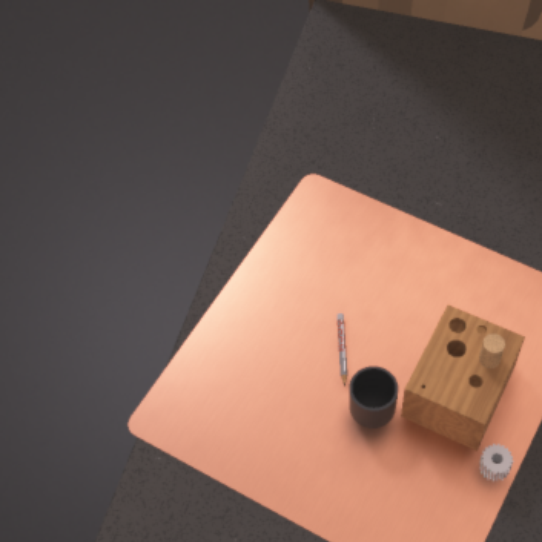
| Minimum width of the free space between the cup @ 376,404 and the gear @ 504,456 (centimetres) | 11 |
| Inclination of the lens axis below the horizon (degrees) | 57 |
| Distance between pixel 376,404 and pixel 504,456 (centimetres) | 15 |
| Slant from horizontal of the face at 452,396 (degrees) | 0 |
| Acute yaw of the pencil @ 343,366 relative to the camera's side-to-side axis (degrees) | 89 |
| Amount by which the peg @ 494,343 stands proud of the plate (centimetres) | 4 |
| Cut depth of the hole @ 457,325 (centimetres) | 1 |
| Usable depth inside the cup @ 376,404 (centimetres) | 5 |
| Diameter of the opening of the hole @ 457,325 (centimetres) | 2 |
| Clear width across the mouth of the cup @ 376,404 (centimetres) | 5 |
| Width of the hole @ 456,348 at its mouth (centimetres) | 2 |
